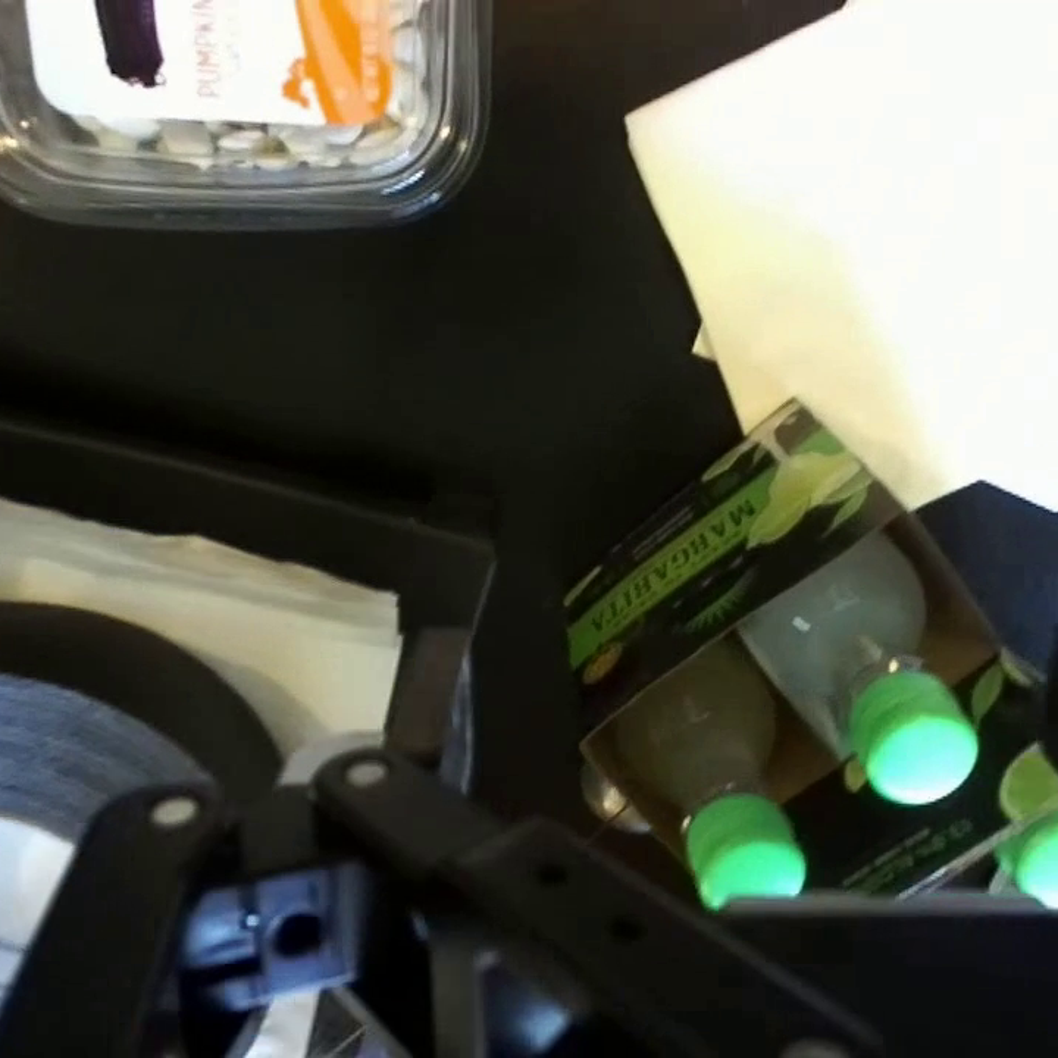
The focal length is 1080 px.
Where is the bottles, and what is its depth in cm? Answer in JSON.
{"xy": [841, 603], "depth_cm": 29.8}
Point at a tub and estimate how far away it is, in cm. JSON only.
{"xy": [246, 194], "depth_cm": 30.4}
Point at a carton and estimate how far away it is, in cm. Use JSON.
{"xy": [664, 579], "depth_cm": 34.5}
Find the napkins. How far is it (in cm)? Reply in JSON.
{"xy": [951, 237], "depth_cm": 37.9}
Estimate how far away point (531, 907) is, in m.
0.086
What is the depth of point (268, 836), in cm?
11.1
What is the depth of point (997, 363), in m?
0.396
